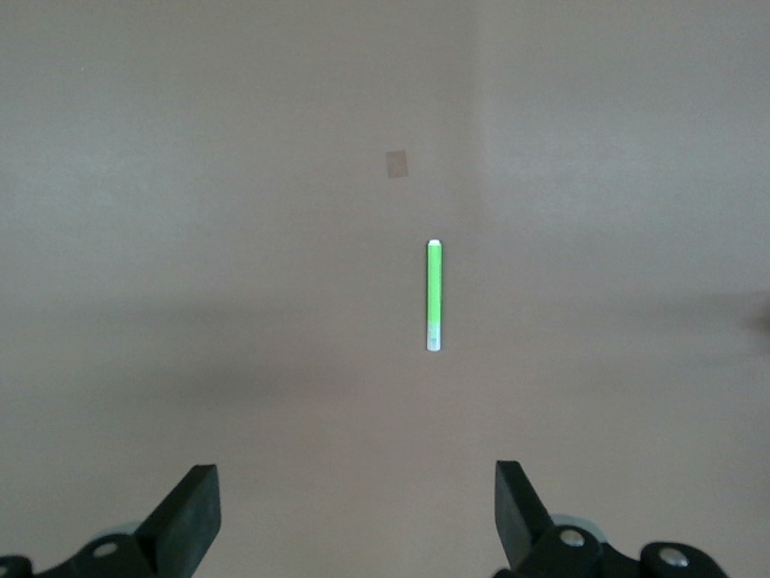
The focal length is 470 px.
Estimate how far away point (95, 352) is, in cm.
56.5
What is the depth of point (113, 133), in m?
0.531
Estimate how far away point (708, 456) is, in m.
0.590
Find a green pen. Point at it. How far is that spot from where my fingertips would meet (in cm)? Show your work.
Where the fingertips would meet: at (359, 470), depth ~ 16.4 cm
Green pen: at (434, 246), depth ~ 54.7 cm
Forward = object depth - fingertip depth = 54.7 - 16.4 = 38.3 cm
Right of the fingertips ~ 6.4 cm
Down from the fingertips ~ -11.8 cm
Total distance = sqrt(forward**2 + right**2 + down**2) = sqrt(38.3**2 + 6.4**2 + (-11.8)**2) = 40.6 cm
